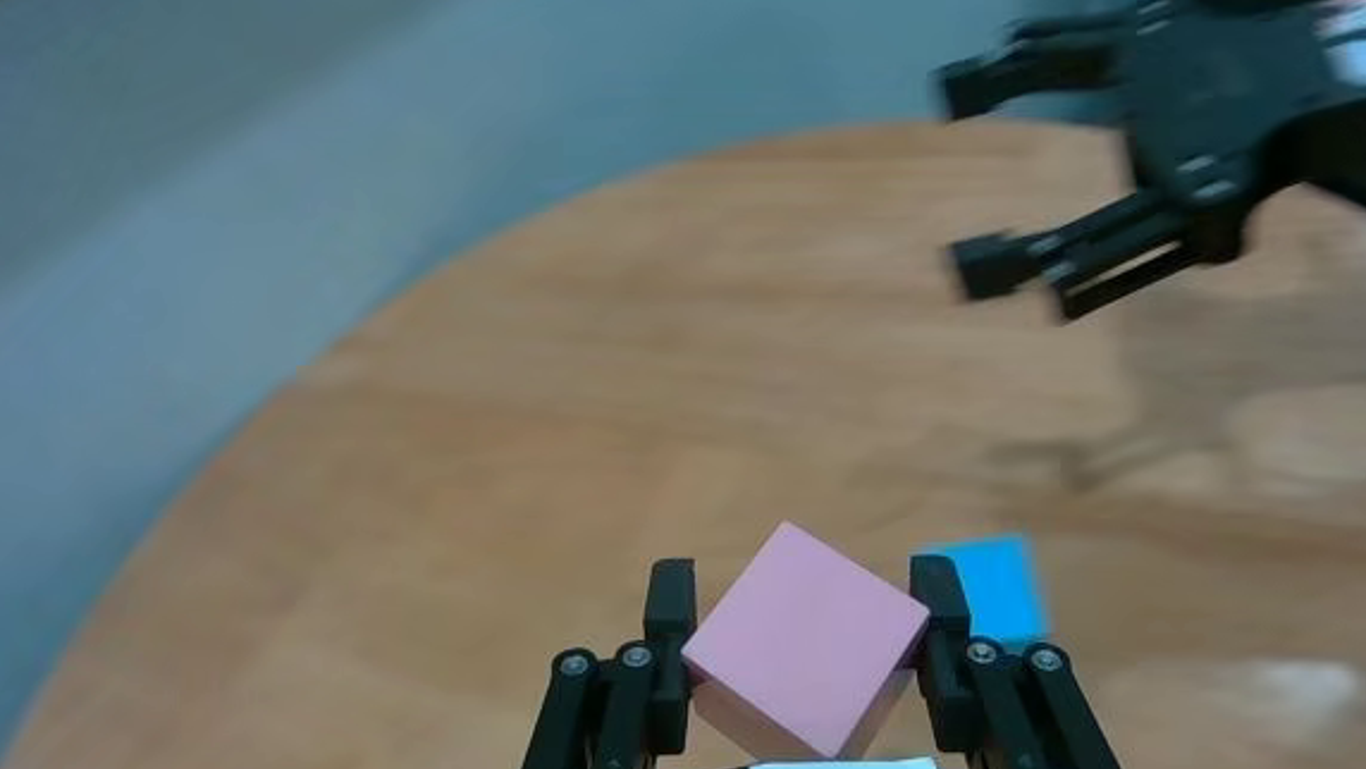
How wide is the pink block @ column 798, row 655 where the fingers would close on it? 3.2 centimetres
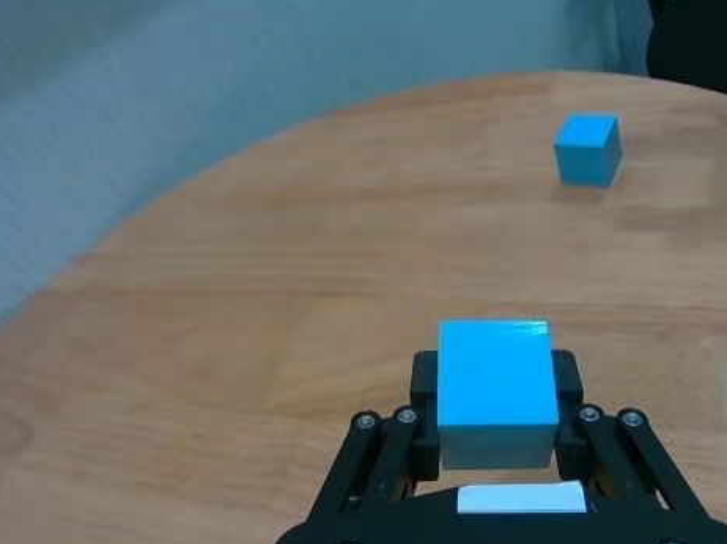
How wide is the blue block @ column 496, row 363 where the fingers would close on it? 2.8 centimetres
